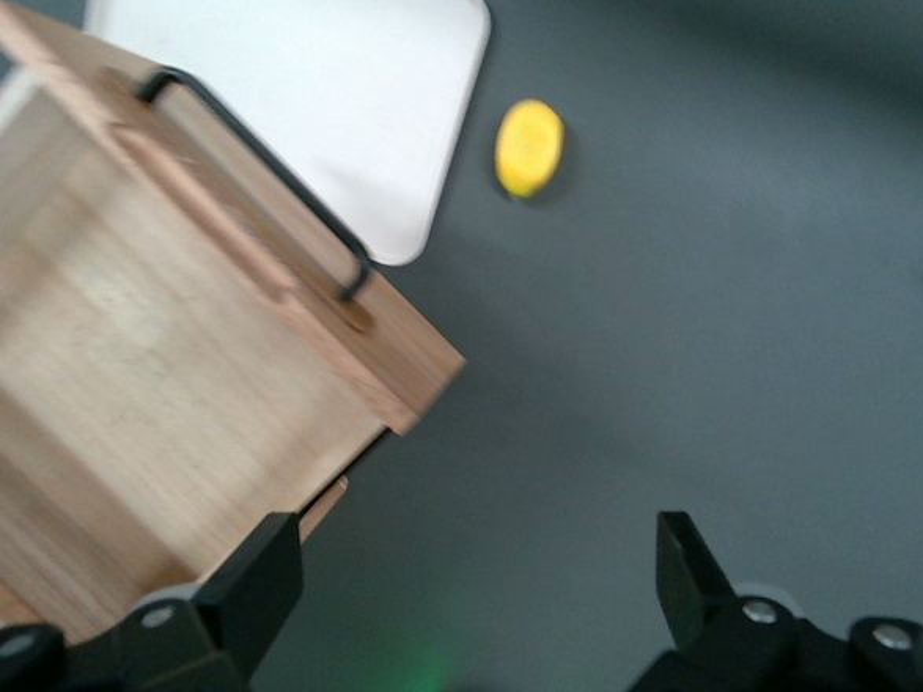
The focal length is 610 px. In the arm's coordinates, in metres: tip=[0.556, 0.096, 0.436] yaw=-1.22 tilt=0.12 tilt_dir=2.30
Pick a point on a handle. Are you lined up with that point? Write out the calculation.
Handle: pixel (162, 77)
Where the gripper would land: (553, 289)
Gap right in the image ≈ -0.188 m
Gap up in the image ≈ 0.151 m
Image right, in the arm's axes = (cos(yaw), sin(yaw)) = (cos(-1.22), sin(-1.22)) = (0.344, -0.939)
Image up, in the arm's axes = (-sin(yaw), cos(yaw)) = (0.939, 0.344)
Move = gap right × image right + gap up × image up = -0.188 × (0.344, -0.939) + 0.151 × (0.939, 0.344) = (0.077, 0.228) m
New position = tip + move = (0.556, 0.096) + (0.077, 0.228) = (0.633, 0.324) m
Distance to move = √(0.077² + 0.228²) = 0.241 m
Lined up (within 0.02 m)? 0.241 ≥ 0.02, so no
